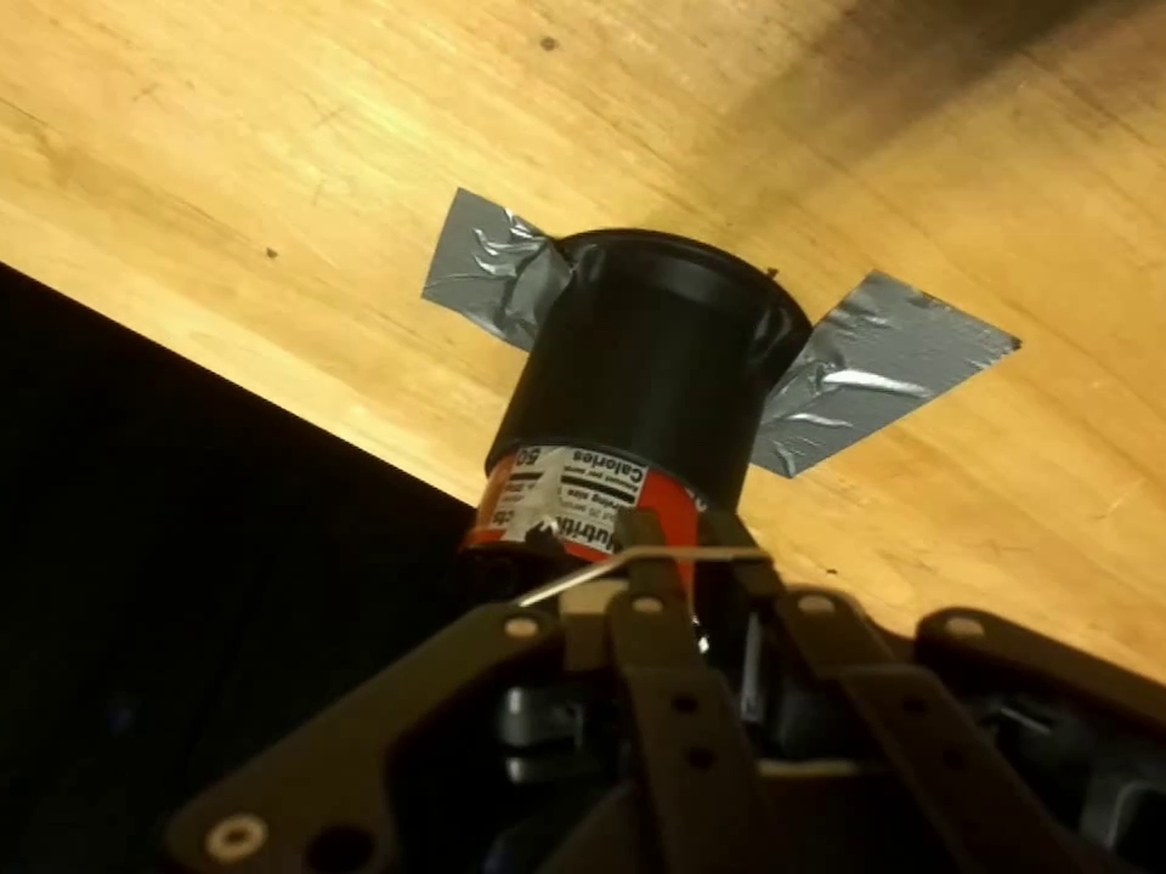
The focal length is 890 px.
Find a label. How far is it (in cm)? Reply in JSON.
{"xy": [560, 487], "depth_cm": 25.0}
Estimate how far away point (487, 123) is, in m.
0.246
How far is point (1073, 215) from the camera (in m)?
0.213
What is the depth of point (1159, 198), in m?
0.202
